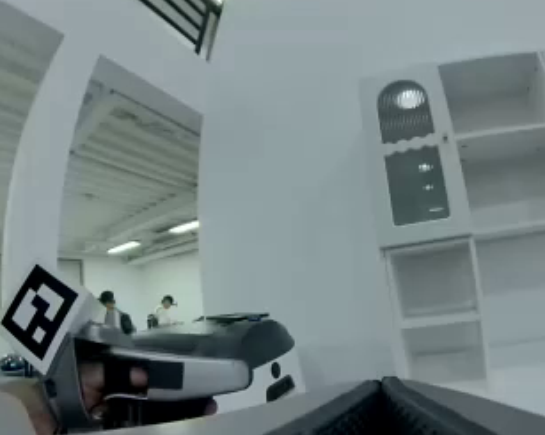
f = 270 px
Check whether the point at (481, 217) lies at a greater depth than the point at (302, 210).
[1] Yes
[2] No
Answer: [2] No
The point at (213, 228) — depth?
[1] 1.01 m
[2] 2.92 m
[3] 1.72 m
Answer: [3] 1.72 m
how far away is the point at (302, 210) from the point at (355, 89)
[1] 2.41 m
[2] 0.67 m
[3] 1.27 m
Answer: [2] 0.67 m
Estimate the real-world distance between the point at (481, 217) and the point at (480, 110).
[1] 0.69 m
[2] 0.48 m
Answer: [2] 0.48 m
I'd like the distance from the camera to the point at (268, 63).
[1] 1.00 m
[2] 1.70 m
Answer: [2] 1.70 m
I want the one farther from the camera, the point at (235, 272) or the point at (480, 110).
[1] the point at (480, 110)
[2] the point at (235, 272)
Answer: [2] the point at (235, 272)
